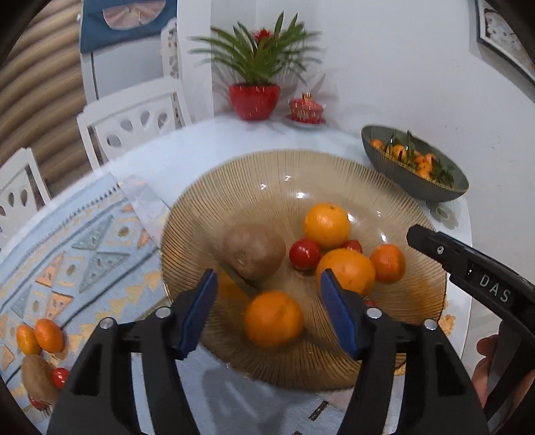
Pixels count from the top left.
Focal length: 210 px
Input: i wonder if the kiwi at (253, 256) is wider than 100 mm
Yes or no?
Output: No
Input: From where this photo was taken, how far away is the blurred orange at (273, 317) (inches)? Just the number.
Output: 5.3
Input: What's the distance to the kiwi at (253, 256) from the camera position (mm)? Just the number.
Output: 183
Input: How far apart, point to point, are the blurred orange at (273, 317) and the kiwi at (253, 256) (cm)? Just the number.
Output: 6.3
